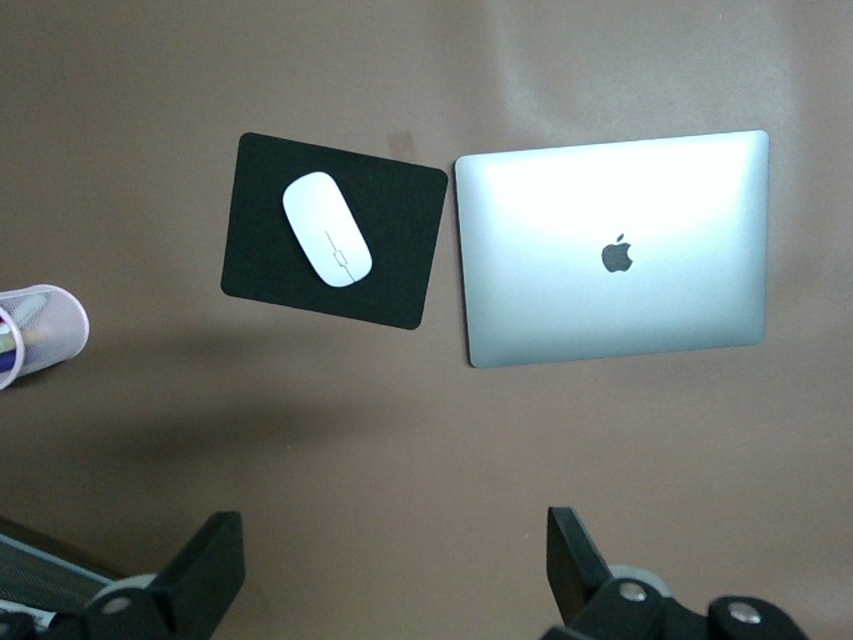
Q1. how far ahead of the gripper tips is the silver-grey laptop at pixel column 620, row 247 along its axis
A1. 35.7 centimetres.

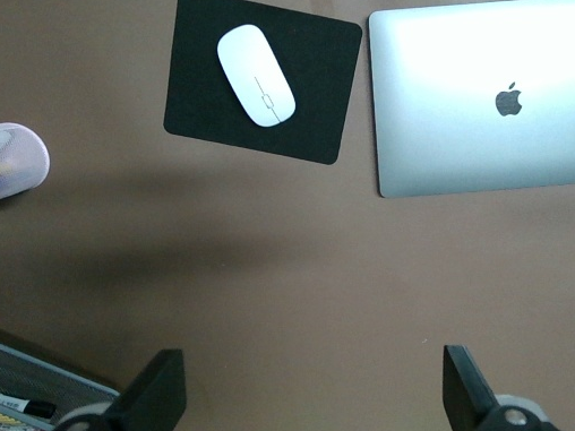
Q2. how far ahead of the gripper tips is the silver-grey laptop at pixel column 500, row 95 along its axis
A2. 34.6 centimetres.

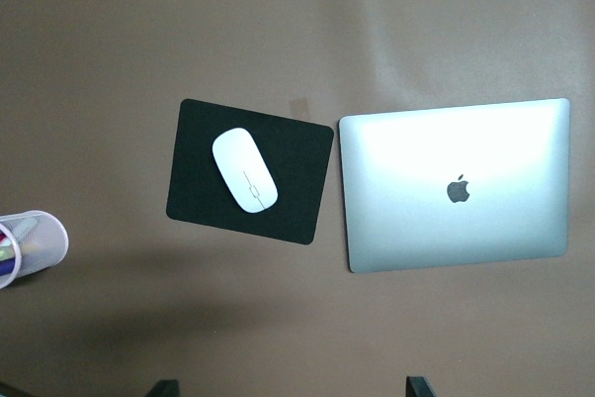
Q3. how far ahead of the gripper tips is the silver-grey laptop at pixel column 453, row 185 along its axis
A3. 36.0 centimetres.

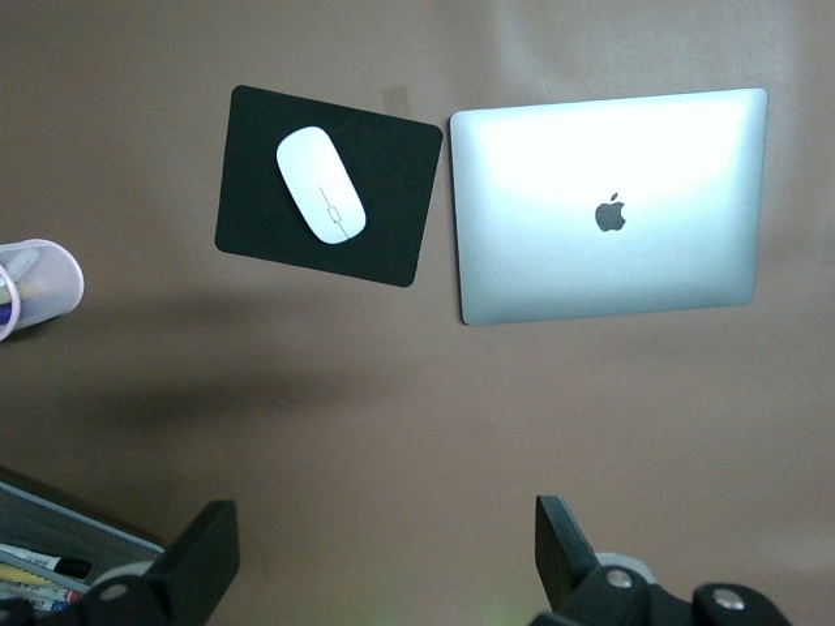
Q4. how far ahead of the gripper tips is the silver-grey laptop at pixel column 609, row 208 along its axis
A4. 34.9 centimetres.

